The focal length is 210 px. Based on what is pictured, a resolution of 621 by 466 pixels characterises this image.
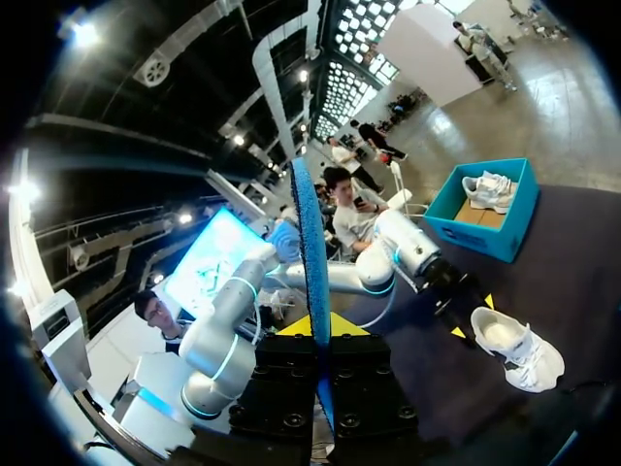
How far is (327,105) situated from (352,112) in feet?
3.468

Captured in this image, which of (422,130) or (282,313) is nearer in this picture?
(282,313)

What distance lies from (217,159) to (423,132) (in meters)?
6.764

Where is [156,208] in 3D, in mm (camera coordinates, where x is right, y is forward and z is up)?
(-5246, 4762, 955)

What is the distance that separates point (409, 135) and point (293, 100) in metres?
4.557

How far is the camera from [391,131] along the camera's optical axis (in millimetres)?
6695

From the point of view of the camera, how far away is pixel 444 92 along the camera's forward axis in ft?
12.528

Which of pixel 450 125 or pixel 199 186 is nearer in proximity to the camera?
pixel 450 125

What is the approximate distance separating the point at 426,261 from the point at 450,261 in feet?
0.972

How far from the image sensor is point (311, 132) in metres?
7.525

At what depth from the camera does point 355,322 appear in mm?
873

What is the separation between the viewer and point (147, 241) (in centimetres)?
517.1

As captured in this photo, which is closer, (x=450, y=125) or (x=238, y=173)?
(x=450, y=125)

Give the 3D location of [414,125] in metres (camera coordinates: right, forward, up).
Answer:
(2.796, 5.169, 3.488)

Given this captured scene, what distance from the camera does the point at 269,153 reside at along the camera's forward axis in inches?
302.90

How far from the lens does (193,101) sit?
136.79 inches

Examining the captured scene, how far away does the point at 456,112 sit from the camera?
335.9 cm

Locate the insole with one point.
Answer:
[312,252]
